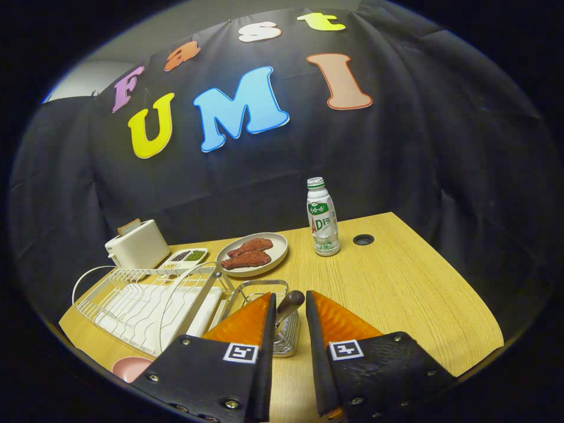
Q: Need depth of point <386, 322> from the camera.
A: ~7.6 inches
Q: What's the depth to the dish rack @ <148, 302>?
A: ~13.0 inches
Q: The wooden table @ <407, 288> is how far from the camera?
A: ~9.6 inches
